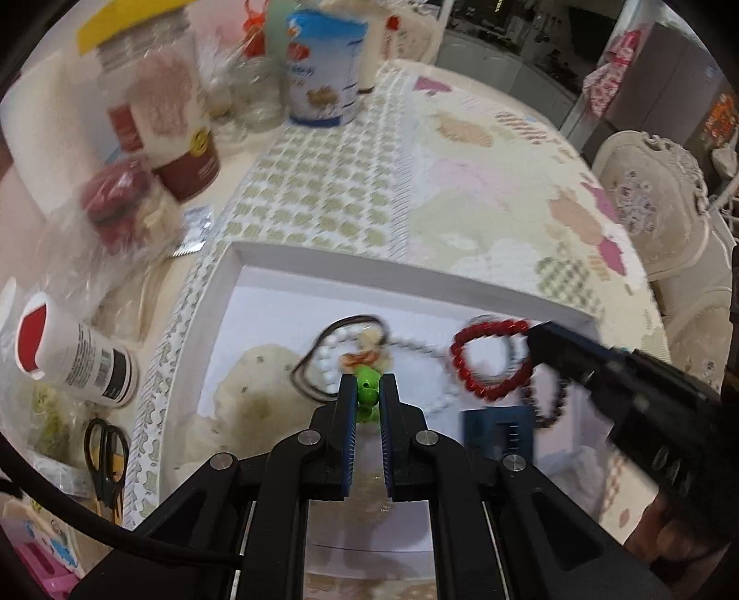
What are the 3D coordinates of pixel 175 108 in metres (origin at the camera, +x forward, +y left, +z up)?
(0.162, 0.176, 0.183)

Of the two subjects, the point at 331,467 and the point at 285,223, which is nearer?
the point at 331,467

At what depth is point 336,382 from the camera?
0.181 meters

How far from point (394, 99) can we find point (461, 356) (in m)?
0.457

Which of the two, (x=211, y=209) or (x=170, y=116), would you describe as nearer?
(x=170, y=116)

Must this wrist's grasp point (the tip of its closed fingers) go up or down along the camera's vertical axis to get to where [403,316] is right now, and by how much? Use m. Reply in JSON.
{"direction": "up", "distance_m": 0.030}

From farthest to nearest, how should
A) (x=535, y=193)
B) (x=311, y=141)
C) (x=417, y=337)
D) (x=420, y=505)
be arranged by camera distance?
(x=535, y=193), (x=311, y=141), (x=417, y=337), (x=420, y=505)

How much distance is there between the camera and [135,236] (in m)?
0.170

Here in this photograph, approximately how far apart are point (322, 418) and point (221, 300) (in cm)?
14.8

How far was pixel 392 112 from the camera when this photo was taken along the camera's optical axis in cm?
37.3

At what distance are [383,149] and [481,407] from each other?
0.311 m

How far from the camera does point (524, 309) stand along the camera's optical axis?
22.6 cm

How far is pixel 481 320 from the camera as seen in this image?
0.227m

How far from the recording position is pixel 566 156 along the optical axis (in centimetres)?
43.9

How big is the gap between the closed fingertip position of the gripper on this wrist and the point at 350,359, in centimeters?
5.9

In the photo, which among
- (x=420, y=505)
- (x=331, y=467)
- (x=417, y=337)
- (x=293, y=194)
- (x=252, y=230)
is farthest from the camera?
(x=293, y=194)

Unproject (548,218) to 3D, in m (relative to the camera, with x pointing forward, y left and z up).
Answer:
(0.314, -0.242, 0.124)

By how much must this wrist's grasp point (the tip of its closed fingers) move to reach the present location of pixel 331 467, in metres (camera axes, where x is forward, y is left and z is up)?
(-0.060, 0.010, -0.010)

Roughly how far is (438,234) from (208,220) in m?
0.232

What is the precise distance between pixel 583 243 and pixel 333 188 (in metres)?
0.341

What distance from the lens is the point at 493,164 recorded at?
1.137ft

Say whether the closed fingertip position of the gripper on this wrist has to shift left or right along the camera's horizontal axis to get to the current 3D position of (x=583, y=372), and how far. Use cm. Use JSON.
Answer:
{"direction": "right", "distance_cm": 8.7}

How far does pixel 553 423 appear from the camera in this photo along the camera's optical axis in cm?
19.3

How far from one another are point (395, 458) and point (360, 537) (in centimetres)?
13.2

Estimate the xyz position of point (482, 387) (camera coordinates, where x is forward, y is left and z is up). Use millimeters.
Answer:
(194, -84, -58)

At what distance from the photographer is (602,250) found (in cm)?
31.5
